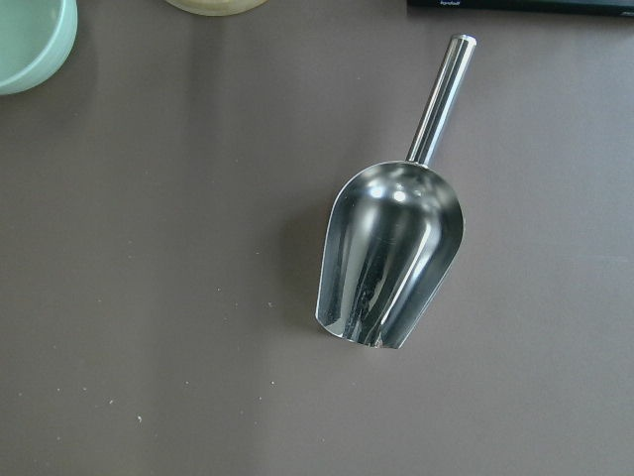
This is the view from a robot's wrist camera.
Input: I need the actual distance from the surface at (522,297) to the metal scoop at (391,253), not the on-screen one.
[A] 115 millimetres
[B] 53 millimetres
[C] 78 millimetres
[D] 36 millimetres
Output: A
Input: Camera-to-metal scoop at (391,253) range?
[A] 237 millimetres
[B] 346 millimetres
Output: B
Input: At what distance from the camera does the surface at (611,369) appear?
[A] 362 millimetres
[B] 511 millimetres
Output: A
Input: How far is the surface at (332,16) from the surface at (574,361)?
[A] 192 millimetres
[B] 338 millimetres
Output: B
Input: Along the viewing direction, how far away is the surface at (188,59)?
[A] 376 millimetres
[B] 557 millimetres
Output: A
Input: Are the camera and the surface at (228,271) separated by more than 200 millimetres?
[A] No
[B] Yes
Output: B
